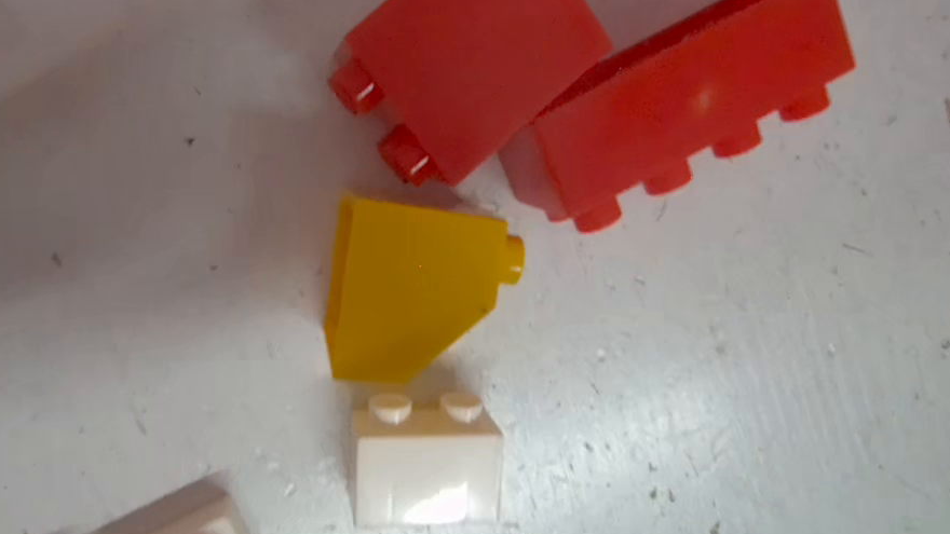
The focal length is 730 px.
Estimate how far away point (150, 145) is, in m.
0.152
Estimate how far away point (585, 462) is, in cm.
17.7
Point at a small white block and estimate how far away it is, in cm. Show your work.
Pixel: (426, 456)
Edge pixels: (354, 460), (501, 460)
Apparent span = 501 - 354 = 147 px
Physical span ~ 3.2 cm
Depth = focal length * physical span / apparent span = 730 * 3.2 / 147 = 15.9 cm
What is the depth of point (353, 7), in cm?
15.5
